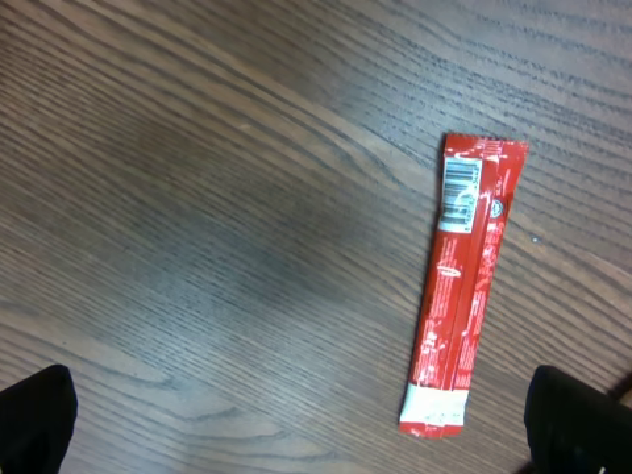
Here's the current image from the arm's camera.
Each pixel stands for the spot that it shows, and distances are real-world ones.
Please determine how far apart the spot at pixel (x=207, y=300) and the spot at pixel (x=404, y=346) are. Approx. 10.5 cm
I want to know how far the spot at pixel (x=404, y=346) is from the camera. Approx. 22.4 cm
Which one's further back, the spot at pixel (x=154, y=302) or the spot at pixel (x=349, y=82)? The spot at pixel (x=154, y=302)
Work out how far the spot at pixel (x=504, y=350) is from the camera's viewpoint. Approx. 22.5 cm
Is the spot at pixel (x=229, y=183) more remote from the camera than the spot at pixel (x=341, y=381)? Nope
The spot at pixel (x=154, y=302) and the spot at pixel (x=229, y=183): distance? Approx. 7.5 cm
